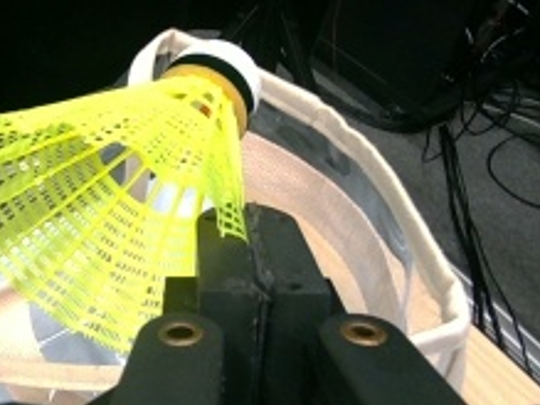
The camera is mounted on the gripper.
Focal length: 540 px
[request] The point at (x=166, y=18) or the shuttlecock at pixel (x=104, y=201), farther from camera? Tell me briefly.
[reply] My answer is the point at (x=166, y=18).
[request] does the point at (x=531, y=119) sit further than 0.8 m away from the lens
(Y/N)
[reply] Y
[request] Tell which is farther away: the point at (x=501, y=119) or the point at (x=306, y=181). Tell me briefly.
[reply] The point at (x=501, y=119) is farther.
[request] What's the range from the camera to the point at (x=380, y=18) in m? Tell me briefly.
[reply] Its depth is about 1.54 m.
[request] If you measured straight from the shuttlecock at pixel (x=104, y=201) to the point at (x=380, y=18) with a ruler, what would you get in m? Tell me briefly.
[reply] Around 1.52 m, point to point.
